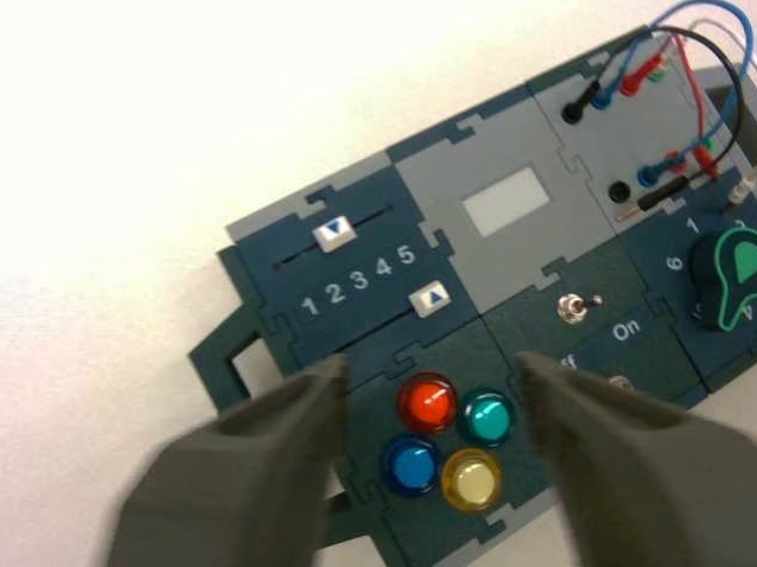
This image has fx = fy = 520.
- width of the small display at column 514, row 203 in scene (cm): 2.6
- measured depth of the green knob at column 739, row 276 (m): 0.292
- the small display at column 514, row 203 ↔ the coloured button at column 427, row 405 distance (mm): 127
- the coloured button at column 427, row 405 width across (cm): 3.2
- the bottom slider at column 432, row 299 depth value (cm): 27.2
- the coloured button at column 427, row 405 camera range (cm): 26.7
